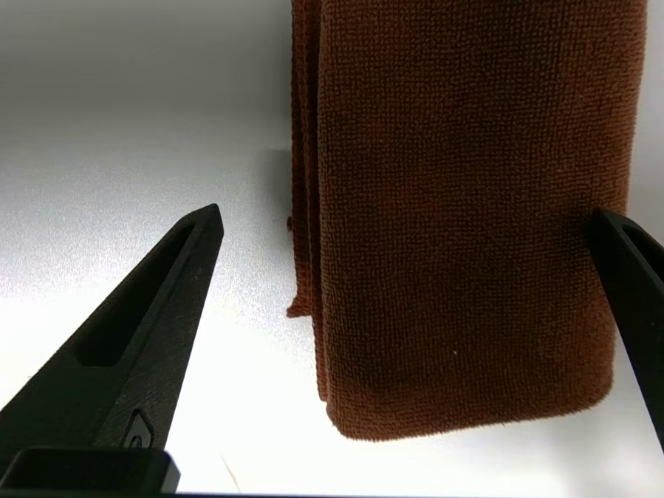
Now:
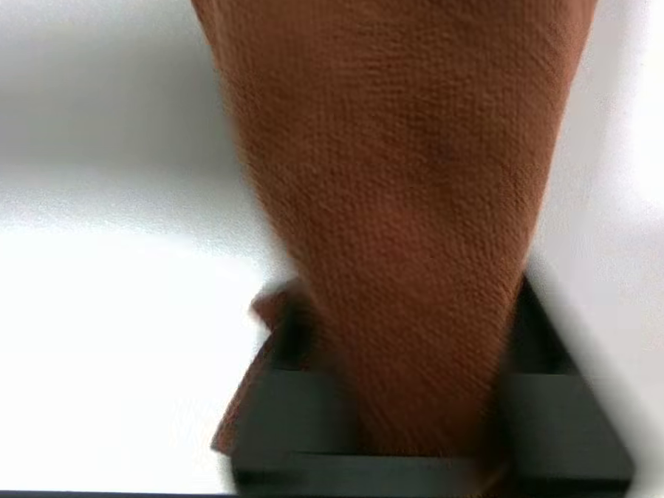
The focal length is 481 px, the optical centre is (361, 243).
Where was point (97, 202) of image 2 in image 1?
[189, 190]
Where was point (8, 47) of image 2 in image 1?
[123, 65]
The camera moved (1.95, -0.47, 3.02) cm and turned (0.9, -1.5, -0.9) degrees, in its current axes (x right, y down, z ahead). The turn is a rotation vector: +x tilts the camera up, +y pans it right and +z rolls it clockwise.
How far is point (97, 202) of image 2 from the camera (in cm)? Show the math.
Same point in image 1: (189, 190)
Lens distortion: small
With the camera's turn undone = (189, 190) rotated by (-0.9, 1.5, 0.9) degrees = (204, 196)
Disparity in x = 204 - 97 = 107 px
Pixels from centre = 204 - 361 = -157 px
Depth = (focal length * move right - pixels from centre * move ahead) / disparity = (481 * 1.95 - (-157) * 3.02) / 107 = (937.95 - (-474.14)) / 107 = 1412.09 / 107 = 13.2 cm
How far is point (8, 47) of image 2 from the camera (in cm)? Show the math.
Same point in image 1: (123, 65)
Lens distortion: small
With the camera's turn undone = (123, 65) rotated by (-0.9, 1.5, 0.9) degrees = (142, 72)
Disparity in x = 142 - 8 = 134 px
Pixels from centre = 142 - 361 = -219 px
Depth = (focal length * move right - pixels from centre * move ahead) / disparity = (481 * 1.95 - (-219) * 3.02) / 134 = (937.95 - (-661.38)) / 134 = 1599.33 / 134 = 11.9 cm
